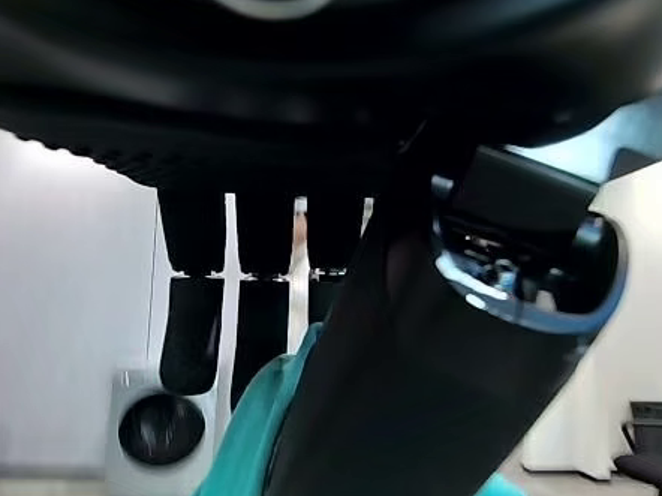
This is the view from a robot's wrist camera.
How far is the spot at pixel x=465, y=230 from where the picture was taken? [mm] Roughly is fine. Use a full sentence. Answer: The scene depth at the spot at pixel x=465, y=230 is 62 mm.
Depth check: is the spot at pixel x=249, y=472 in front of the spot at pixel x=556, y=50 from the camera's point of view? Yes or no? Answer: no
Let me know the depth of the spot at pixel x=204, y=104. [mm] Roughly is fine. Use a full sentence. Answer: The camera sees the spot at pixel x=204, y=104 at a depth of 57 mm.
